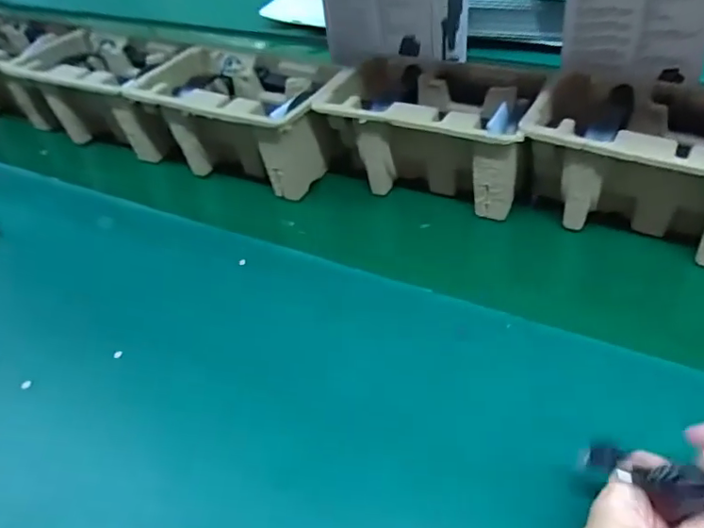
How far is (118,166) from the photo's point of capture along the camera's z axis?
780mm

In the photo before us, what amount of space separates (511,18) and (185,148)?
550 millimetres

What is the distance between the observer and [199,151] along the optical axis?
0.67 meters

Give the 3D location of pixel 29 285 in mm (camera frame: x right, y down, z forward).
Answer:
(-326, 22, 578)

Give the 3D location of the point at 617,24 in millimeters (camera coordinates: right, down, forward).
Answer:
(282, -254, 551)

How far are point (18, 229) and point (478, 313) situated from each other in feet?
1.73

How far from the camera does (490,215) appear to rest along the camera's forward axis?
1.831 ft

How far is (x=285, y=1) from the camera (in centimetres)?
112.3

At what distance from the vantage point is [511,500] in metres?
0.41

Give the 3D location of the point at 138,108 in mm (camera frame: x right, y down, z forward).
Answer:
(-252, -184, 666)

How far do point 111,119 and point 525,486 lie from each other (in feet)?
2.18

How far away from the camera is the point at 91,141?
0.79 m

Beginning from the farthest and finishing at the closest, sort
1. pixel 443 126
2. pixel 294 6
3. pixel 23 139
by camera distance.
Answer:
pixel 294 6, pixel 23 139, pixel 443 126

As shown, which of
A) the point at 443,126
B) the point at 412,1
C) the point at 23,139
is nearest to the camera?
the point at 443,126

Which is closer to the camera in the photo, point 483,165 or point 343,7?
point 483,165

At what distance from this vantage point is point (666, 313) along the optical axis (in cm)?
50.6

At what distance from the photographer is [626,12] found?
1.778 feet

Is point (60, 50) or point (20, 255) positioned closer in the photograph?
point (20, 255)

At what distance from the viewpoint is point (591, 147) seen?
456 mm

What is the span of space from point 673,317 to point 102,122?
2.417 ft

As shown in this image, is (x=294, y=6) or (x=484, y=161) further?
(x=294, y=6)

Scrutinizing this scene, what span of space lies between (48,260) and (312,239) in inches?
10.92

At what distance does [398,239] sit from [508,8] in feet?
1.57
